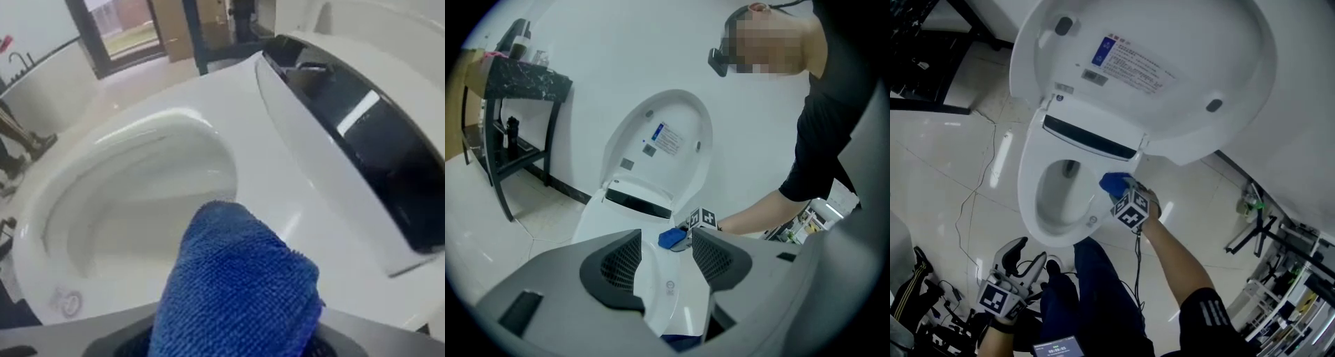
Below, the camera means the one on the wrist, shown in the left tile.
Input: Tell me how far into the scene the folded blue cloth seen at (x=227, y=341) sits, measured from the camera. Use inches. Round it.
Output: 2 inches
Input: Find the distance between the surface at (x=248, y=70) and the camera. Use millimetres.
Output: 257 millimetres
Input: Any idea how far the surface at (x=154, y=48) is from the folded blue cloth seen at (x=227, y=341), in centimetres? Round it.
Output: 258 centimetres
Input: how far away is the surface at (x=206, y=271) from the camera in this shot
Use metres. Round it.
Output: 0.06 metres
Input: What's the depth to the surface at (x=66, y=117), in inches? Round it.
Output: 56 inches
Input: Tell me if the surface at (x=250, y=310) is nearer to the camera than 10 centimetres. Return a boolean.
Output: true
